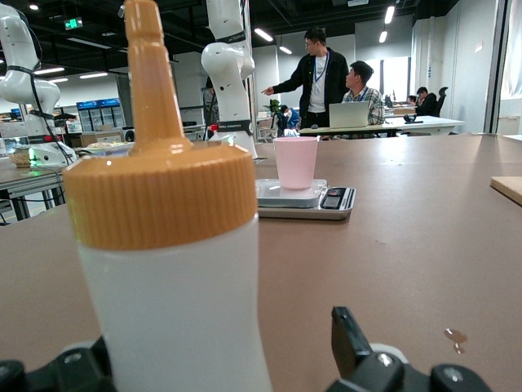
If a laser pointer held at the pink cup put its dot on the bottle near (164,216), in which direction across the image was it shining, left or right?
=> Left
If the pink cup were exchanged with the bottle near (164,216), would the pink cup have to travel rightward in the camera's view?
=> No
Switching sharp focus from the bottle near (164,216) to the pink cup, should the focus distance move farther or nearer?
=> Farther
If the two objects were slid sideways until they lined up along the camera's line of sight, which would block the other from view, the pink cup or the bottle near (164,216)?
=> The bottle
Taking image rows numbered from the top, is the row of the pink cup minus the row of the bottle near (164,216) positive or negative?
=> Negative
